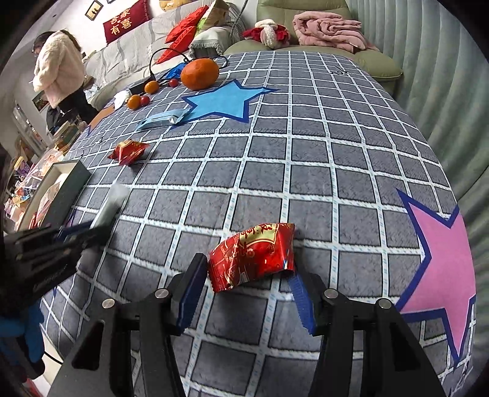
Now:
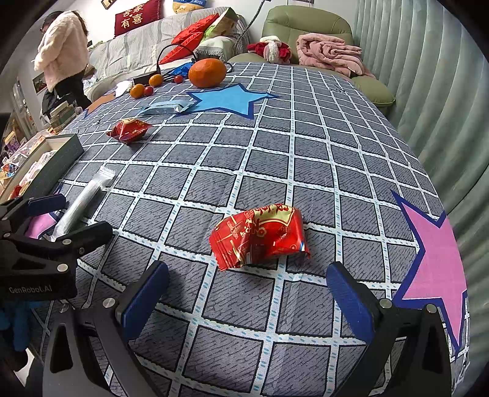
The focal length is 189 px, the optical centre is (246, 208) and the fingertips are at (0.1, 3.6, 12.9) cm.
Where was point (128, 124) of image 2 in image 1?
[125, 147]
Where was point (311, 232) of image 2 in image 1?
[306, 250]
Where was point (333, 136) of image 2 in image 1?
[334, 131]
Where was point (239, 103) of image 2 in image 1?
[234, 105]
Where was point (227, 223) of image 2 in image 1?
[220, 248]
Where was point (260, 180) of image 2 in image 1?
[254, 197]
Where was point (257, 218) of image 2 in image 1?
[243, 241]
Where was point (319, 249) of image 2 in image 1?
[313, 267]
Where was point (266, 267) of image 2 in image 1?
[260, 287]
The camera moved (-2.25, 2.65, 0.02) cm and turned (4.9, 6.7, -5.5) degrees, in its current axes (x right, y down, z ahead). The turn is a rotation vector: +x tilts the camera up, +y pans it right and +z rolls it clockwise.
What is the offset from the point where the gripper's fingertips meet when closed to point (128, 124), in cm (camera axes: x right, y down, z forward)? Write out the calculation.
In image 1: (125, 147)
Lens distortion: too large to triangulate
Depth ≈ 17.6 cm
Right of the camera ≈ -14.1 cm
Down from the camera ≈ -10.0 cm
Offset = (right, down, depth) - fingertips = (-14.1, -10.0, 17.6) - (0.1, 3.6, 12.9) = (-14.2, -13.6, 4.7) cm
Would the fingertips close on that exact spot? no
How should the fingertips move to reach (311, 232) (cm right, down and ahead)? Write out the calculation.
In image 1: (306, 250)
Lens distortion: small
With the camera's turn undone = (306, 250) rotated by (-4.9, -6.7, 5.5) degrees = (279, 270)
Parallax in y = 270 - 232 = 38 px
Pixels from centre = 270 - 208 = 62 px
Depth = (focal length × move down - pixels from centre × move ahead) / parallax = (189 × 2.65 - 62 × 0.02) / 38 = (500.85 - 1.24) / 38 = 499.61 / 38 = 13.1 cm
Right of the camera ≈ 4.8 cm
Down from the camera ≈ 1.7 cm
Offset = (right, down, depth) - fingertips = (4.8, 1.7, 13.1) - (0.1, 3.6, 12.9) = (4.7, -1.9, 0.2) cm
Would the fingertips close on that exact spot? maybe
